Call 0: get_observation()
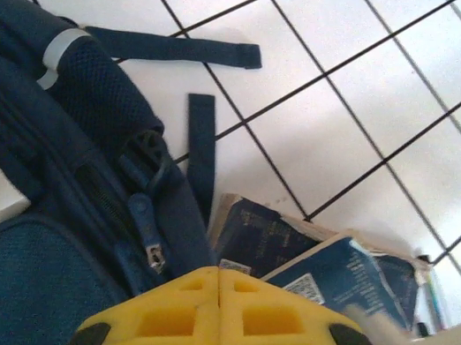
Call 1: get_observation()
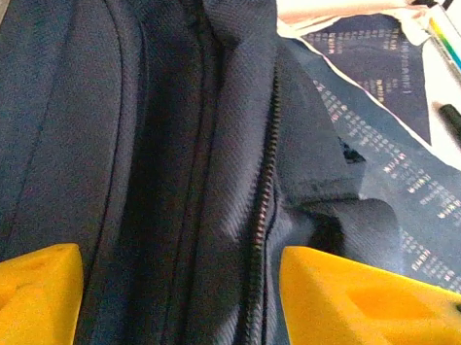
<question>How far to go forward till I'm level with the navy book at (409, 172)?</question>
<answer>approx. 74 millimeters</answer>
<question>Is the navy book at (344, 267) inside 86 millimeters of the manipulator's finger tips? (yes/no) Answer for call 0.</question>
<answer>no</answer>
